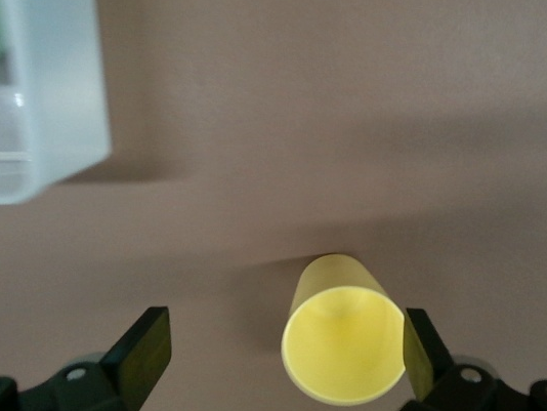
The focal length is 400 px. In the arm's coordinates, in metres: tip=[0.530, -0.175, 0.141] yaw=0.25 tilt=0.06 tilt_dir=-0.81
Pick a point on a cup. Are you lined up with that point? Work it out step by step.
Cup: at (343, 333)
Going straight down, the gripper lands at: (292, 236)
Offset right in the image ~ 0.036 m
Offset up in the image ~ -0.066 m
Image right, in the arm's axes = (cos(yaw), sin(yaw)) = (cos(0.25), sin(0.25)) = (0.969, 0.247)
Image up, in the arm's axes = (-sin(yaw), cos(yaw)) = (-0.247, 0.969)
Move = offset right * image right + offset up * image up = 0.036 * (0.969, 0.247) + (-0.066) * (-0.247, 0.969) = (0.051, -0.055) m
Target = tip + move = (0.530, -0.175) + (0.051, -0.055) = (0.581, -0.230) m
Distance to move = sqrt(0.051**2 + (-0.055)**2) = 0.075 m
Lined up (within 0.02 m)? 0.075 >= 0.02, so no
